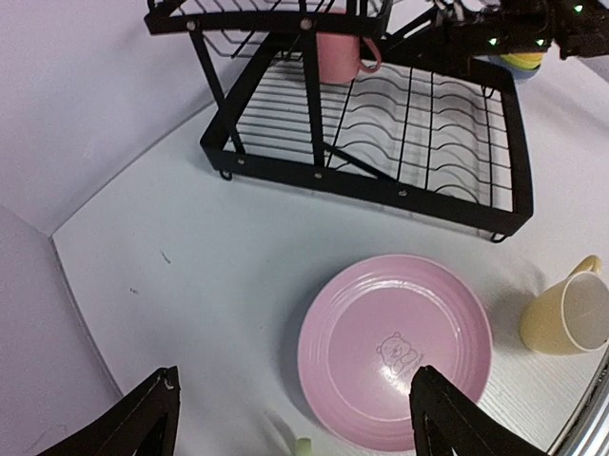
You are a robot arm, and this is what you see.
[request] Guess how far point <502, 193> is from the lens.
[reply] 382 millimetres
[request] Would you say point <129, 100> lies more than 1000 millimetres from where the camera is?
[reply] nope
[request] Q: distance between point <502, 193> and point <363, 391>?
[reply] 316 millimetres
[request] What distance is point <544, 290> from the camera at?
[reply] 321 millimetres
